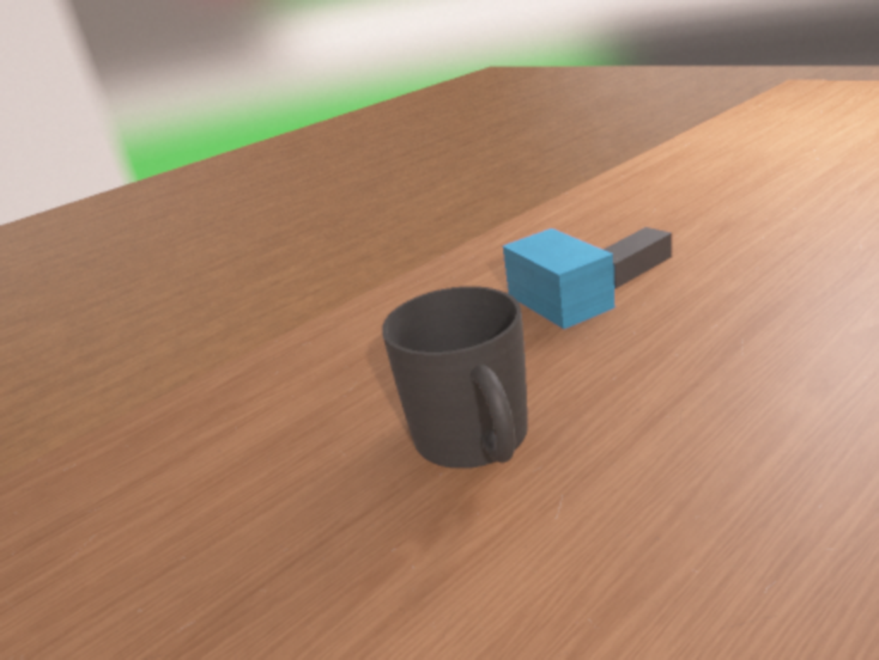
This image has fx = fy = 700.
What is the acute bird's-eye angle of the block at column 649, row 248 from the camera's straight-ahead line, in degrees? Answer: 57
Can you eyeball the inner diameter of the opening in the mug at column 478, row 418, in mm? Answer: 72
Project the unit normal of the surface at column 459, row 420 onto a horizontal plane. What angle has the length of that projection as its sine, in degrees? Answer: 87
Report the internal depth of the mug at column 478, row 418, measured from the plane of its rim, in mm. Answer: 73
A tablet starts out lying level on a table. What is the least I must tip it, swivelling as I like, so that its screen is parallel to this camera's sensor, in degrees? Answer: 62
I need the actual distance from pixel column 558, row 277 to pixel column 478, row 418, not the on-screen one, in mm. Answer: 156
